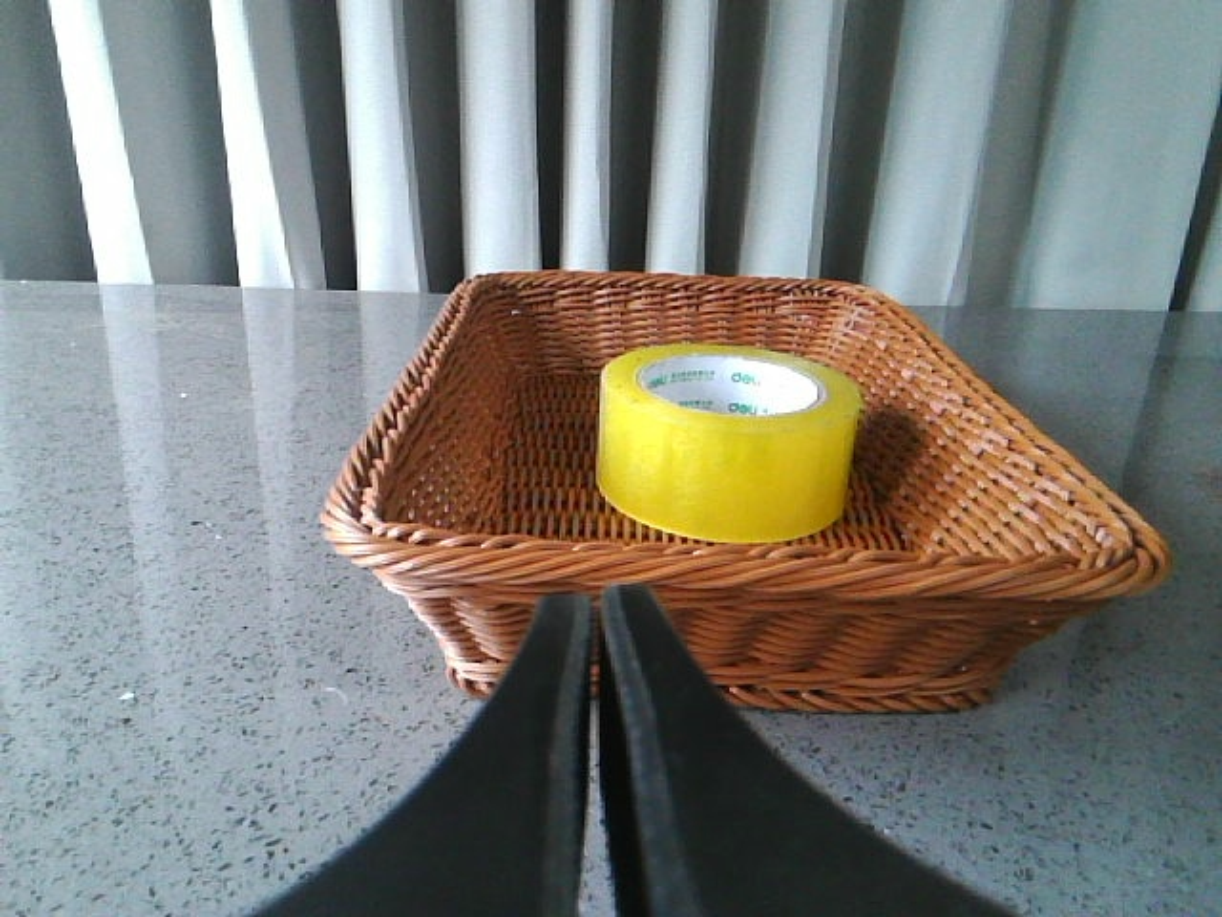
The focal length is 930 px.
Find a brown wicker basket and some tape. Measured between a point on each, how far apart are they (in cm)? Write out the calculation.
Brown wicker basket: pixel (978, 535), depth ≈ 34.2 cm
Tape: pixel (722, 440), depth ≈ 35.6 cm
Offset across the image ≈ 9.7 cm
Depth offset = 35.6 - 34.2 = 1.4 cm
Total distance = √(offset across the image² + depth offset²) = √(9.7² + 1.4²) = 9.8 cm
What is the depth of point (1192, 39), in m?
0.70
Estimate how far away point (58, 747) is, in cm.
27.3
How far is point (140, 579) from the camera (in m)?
0.36
